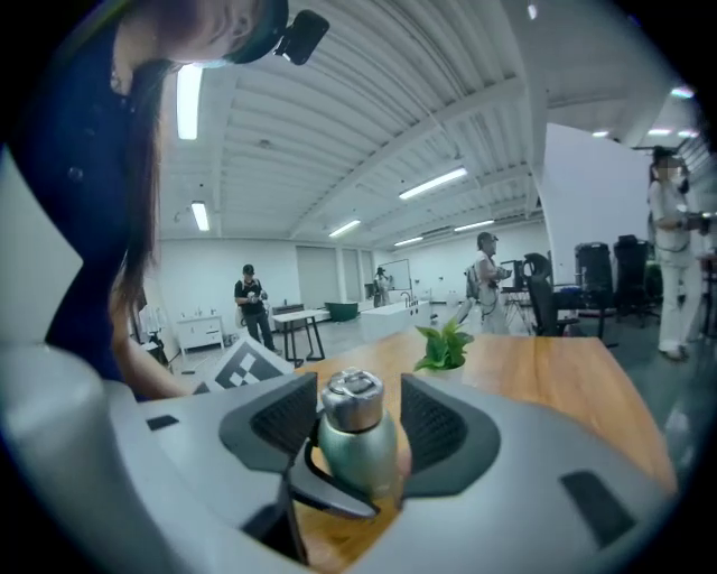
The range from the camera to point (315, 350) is 10.6 feet.
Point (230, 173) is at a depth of 6.3 feet.
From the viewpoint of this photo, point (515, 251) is 13.5 feet away.
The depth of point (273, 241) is 15.0 feet.
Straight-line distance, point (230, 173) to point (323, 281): 12.8 feet.
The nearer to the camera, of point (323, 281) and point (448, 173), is point (448, 173).
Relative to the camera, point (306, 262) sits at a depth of 16.7 feet.
